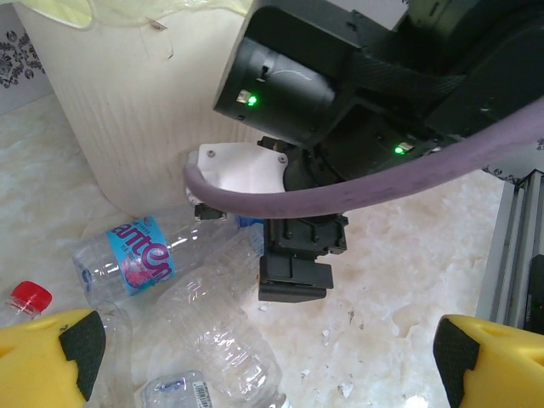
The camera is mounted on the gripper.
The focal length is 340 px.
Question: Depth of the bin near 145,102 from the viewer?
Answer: 0.266 meters.

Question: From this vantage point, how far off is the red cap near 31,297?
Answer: 0.301 meters.

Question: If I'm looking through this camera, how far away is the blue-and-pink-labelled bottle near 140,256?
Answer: 0.316 meters.

